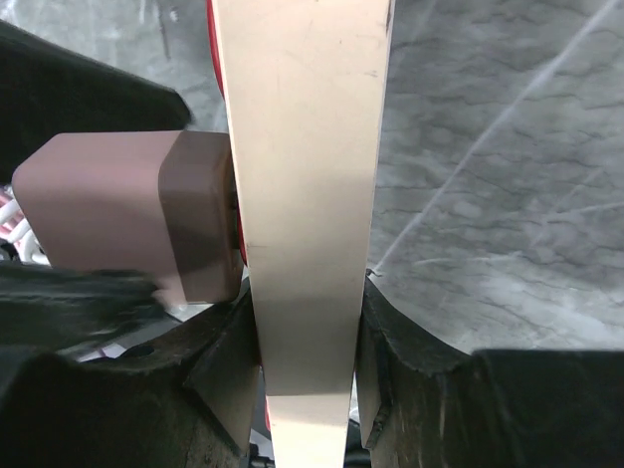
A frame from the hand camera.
What distance is point (471, 262) from the camera at? Reply in plain English.
About 16.3 centimetres from the camera.
How far from point (180, 458) is point (471, 262)? Reply in plain English.
Just about 13.3 centimetres.
Of point (180, 458) and point (389, 215), which is a longer way from the camera? Reply in plain English.
Point (389, 215), it's more distant.
please estimate depth for point (529, 331)
Reply in plain English.
About 16.6 centimetres.
